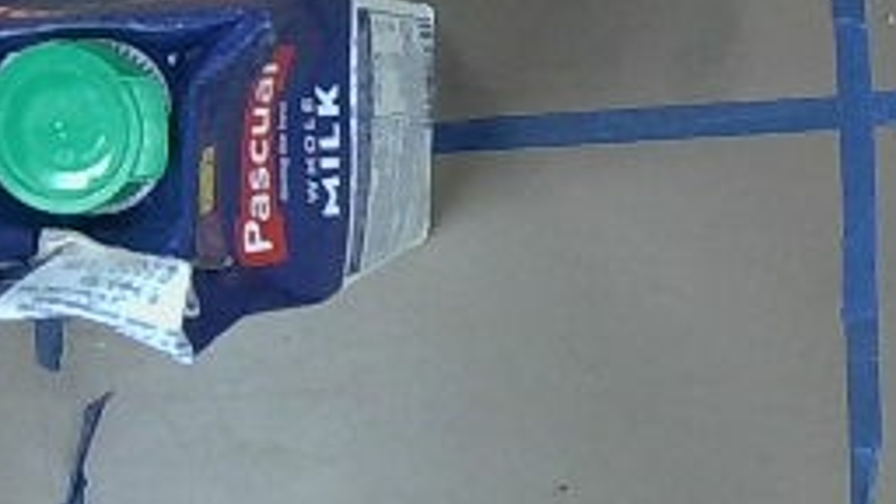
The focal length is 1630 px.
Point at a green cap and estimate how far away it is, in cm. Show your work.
Location: (71, 127)
Endpoints: (73, 43), (73, 211)
Apparent span = 211 − 43 = 168 px
True span ≈ 3.0 cm
Distance = focal length × true span / apparent span = 1630 × 3.0 / 168 = 29.1 cm
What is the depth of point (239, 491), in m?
0.501
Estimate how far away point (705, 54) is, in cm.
47.9
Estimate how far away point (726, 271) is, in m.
0.488
